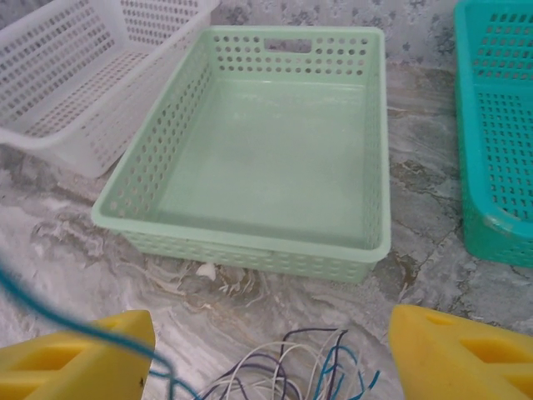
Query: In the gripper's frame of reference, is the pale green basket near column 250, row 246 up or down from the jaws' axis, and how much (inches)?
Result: down 2.7 inches
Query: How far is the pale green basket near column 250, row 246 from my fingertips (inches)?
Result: 6.3 inches
